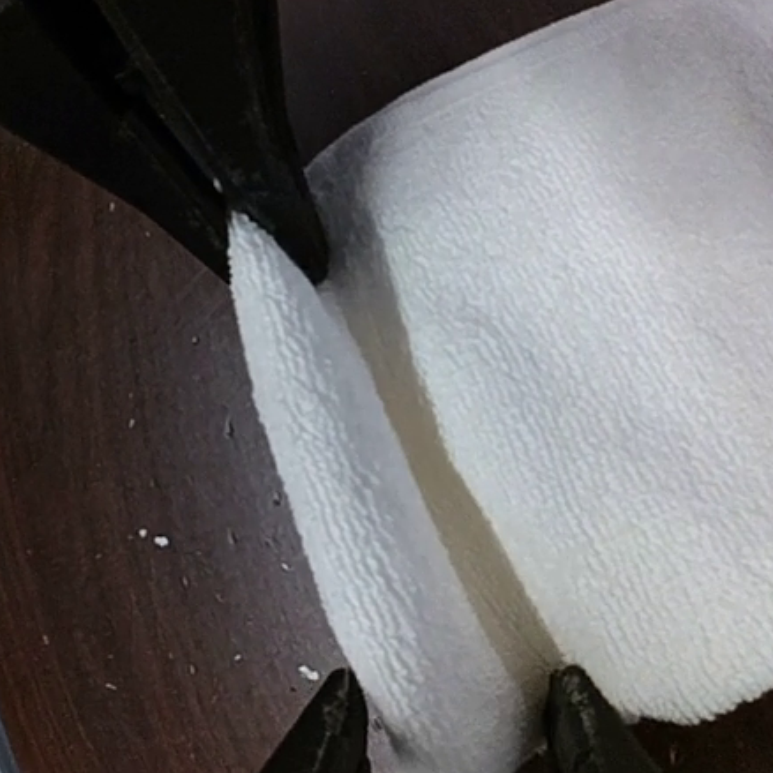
In the picture from the camera on the wrist, what's the up/down difference between the white towel seen at 634,397 and the gripper's direction line (centimetres)? Roughly is fine. Should be 5 centimetres up.
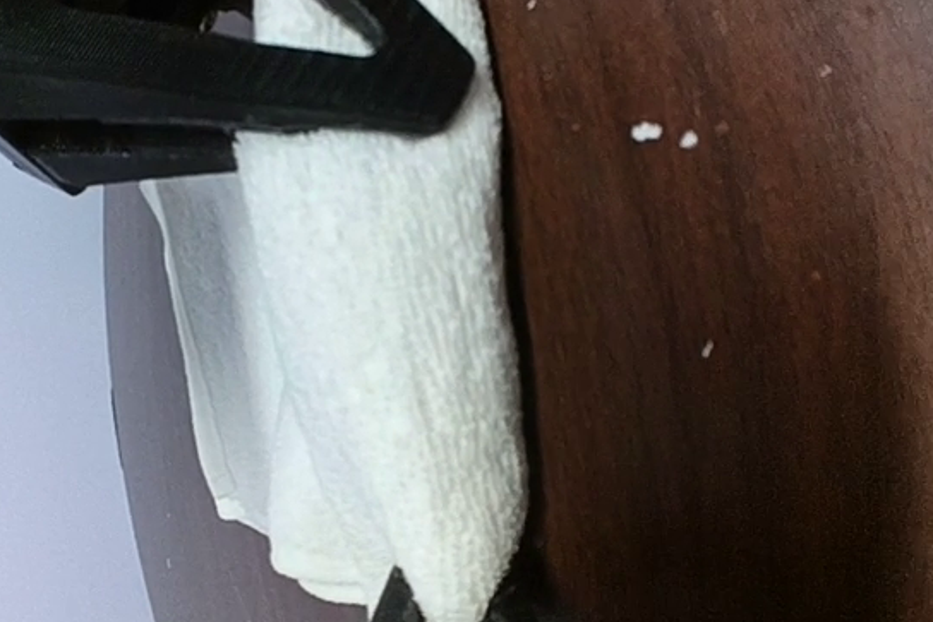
In the picture from the camera on the wrist, what's the up/down difference between the white towel seen at 337,269 and the gripper's direction line (centimetres)? Roughly is fine. Should be 6 centimetres up.
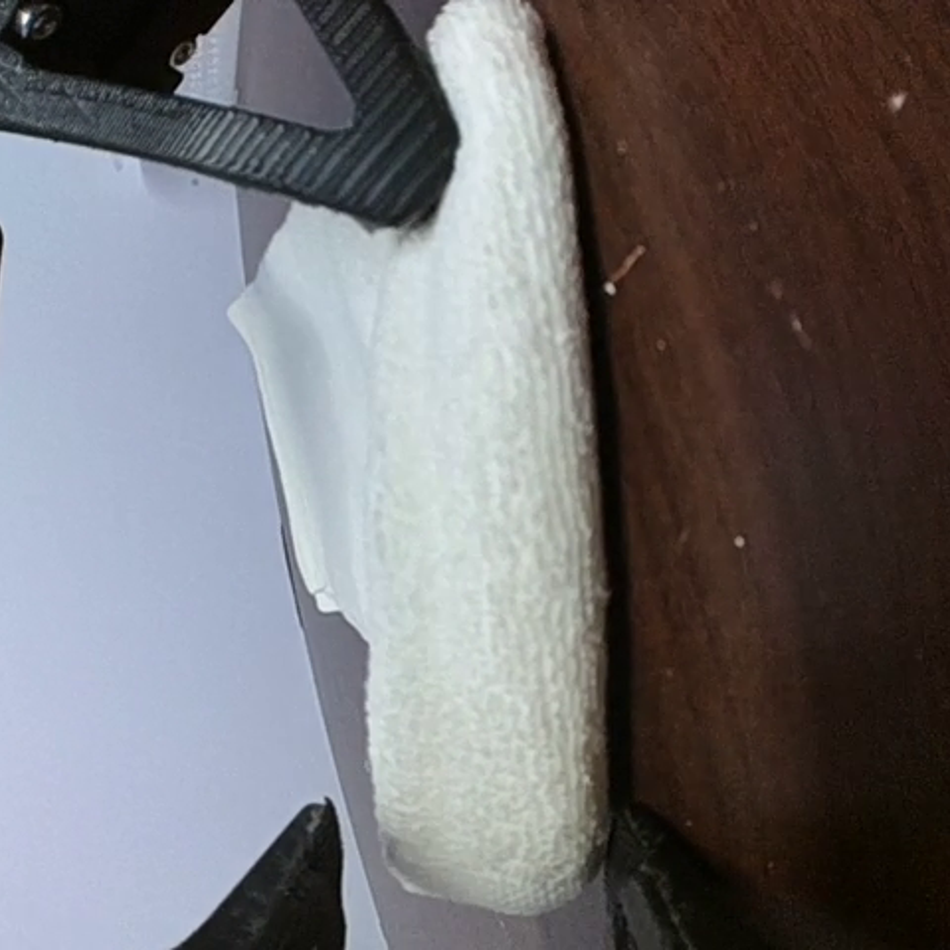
In the picture from the camera on the wrist, what's the up/down difference between the white towel seen at 422,355 and the gripper's direction line (centimetres)? Roughly is fine. Should be 7 centimetres up.
